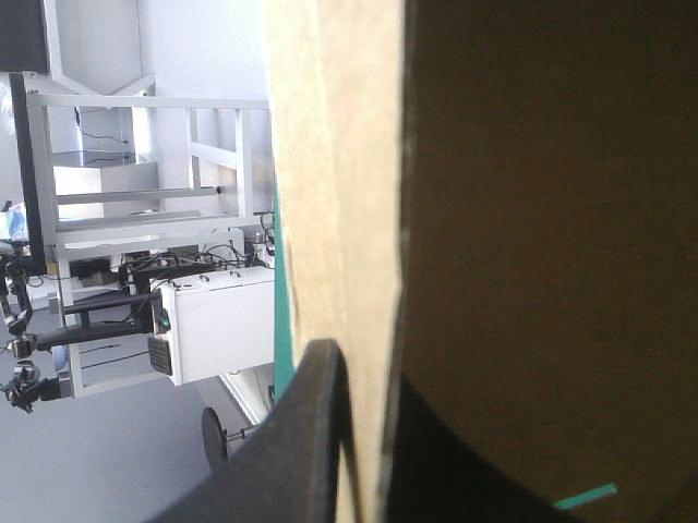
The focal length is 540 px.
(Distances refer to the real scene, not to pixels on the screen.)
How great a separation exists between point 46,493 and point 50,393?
53.2cm

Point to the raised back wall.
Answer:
(337,165)

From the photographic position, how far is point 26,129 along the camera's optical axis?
231.0 cm

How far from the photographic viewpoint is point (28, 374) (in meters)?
2.790

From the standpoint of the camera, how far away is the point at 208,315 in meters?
2.303

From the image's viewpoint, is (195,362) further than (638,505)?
Yes

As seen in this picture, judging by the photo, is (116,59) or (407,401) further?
(116,59)

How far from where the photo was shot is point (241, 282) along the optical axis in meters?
2.367

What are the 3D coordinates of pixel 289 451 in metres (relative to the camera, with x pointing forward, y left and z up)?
(0.074, 0.008, -0.030)

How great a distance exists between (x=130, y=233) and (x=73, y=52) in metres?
1.446

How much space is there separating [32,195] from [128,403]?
1.651m

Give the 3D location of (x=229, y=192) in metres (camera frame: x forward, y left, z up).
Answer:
(3.035, 0.650, 0.239)

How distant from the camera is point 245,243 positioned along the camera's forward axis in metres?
2.829

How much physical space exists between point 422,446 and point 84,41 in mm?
3857

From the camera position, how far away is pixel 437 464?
0.230ft

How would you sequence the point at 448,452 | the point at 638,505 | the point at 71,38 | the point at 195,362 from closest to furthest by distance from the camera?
1. the point at 448,452
2. the point at 638,505
3. the point at 195,362
4. the point at 71,38

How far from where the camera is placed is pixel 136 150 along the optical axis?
155.12 inches

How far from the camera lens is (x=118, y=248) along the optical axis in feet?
8.684
